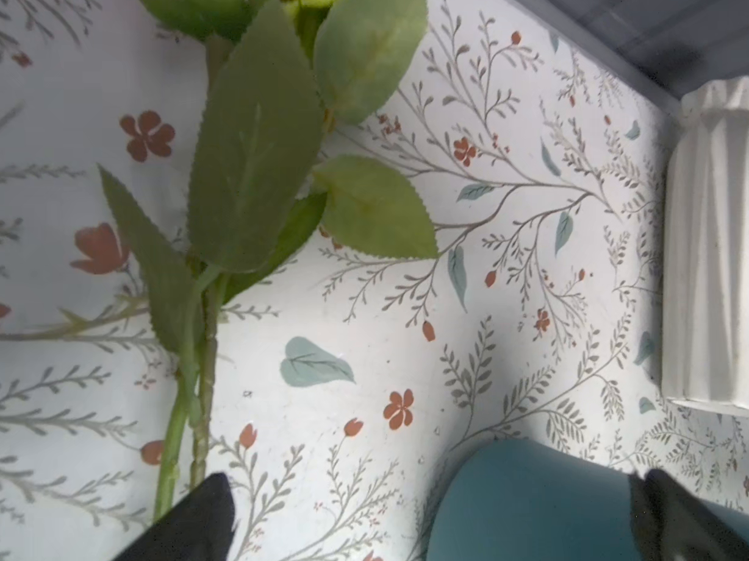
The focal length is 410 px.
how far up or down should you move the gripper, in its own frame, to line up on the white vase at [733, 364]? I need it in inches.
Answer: Down: 3.5 inches.
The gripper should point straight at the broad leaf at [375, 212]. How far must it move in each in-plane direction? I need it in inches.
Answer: Left: 0.8 inches, then up: 1.3 inches.
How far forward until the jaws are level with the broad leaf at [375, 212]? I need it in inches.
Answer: 3.4 inches.
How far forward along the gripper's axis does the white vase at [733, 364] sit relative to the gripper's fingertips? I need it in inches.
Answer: 5.7 inches.
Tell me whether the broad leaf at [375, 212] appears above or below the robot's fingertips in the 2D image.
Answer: Above.
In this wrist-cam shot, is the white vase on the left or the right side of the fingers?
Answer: Right.
